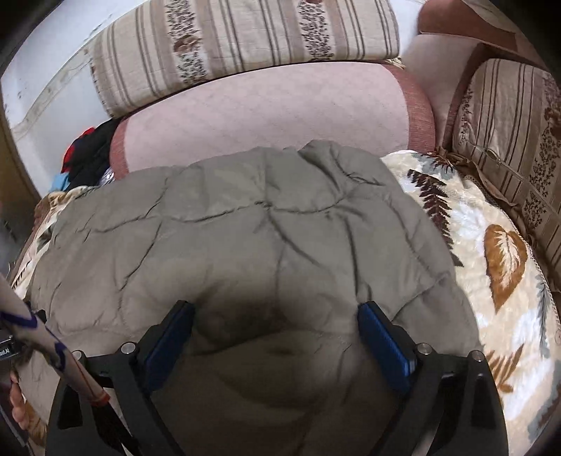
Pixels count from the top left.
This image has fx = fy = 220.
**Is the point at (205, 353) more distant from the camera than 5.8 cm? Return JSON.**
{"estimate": true}

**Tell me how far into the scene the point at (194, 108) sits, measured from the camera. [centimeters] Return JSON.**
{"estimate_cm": 35.0}

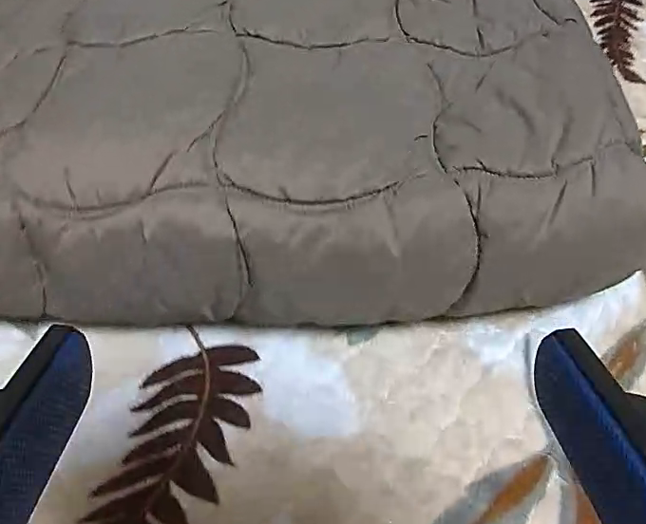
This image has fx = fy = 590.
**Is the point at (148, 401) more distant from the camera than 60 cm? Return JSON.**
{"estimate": false}

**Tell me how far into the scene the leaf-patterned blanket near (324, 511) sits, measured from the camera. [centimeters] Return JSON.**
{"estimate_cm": 23.9}

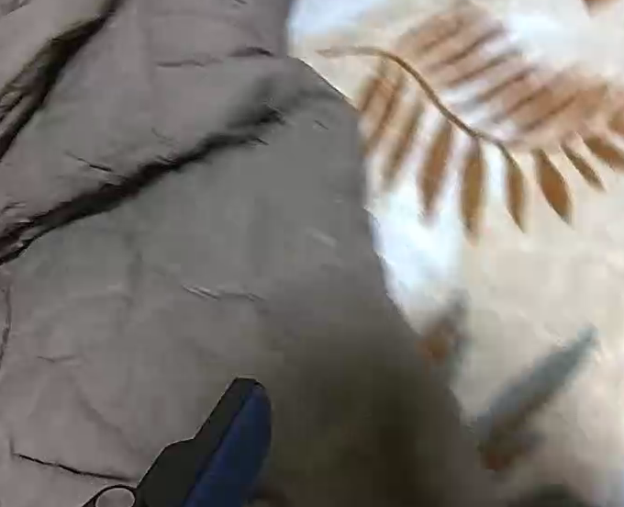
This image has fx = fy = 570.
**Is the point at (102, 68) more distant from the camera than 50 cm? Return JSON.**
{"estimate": false}

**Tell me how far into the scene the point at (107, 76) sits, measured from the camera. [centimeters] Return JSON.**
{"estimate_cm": 25.9}

